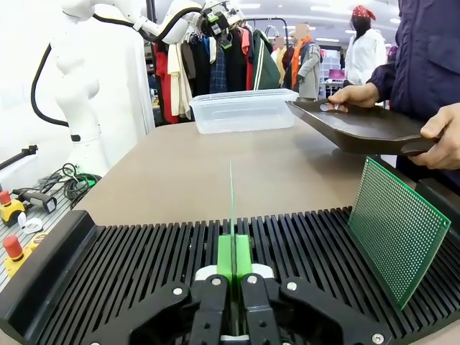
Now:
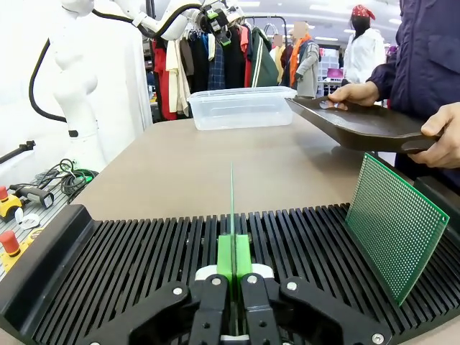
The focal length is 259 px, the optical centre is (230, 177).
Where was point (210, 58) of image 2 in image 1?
[211, 61]
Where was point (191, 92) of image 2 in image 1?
[193, 95]
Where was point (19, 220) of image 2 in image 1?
[22, 224]
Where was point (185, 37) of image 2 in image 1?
[186, 40]
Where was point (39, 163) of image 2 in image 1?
[41, 167]
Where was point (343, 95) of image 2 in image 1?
[344, 97]
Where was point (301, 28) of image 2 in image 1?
[302, 29]
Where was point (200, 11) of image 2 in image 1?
[200, 14]
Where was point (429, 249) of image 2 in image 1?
[431, 253]
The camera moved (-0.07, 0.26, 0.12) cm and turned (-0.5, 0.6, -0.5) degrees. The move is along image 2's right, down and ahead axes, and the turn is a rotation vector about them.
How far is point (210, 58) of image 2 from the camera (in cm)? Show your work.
In image 1: (211, 61)
Lens distortion: too large to triangulate
Depth ≈ 177.5 cm
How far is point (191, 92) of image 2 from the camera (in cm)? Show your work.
In image 1: (193, 95)
Lens distortion: small
Without the rotation = (193, 95) rotated by (0.5, -0.6, 0.5) degrees = (191, 92)
Parallax in x = 191 - 191 = 0 px, too small to triangulate
Depth ≈ 196.7 cm
